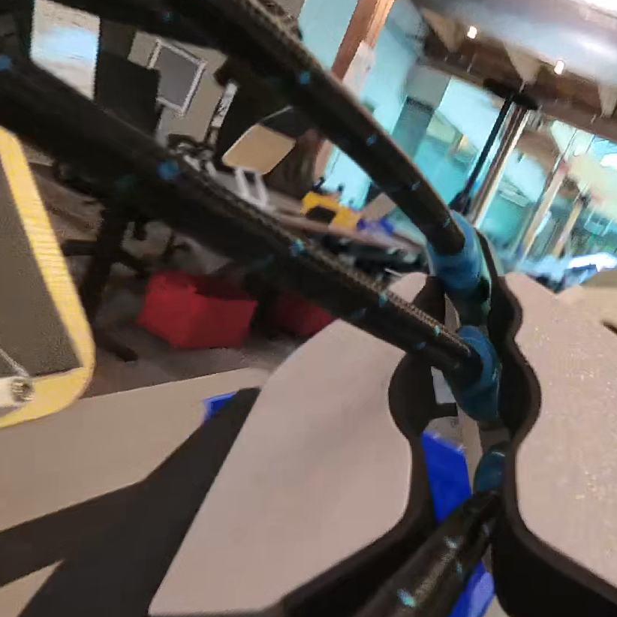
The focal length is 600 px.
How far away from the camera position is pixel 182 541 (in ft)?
0.248

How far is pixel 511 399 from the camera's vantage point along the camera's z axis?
0.097 metres

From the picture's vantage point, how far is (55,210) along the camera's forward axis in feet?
14.648

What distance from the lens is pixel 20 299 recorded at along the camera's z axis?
384mm

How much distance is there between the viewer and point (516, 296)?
10.8 cm

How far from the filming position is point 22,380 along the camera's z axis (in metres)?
0.339
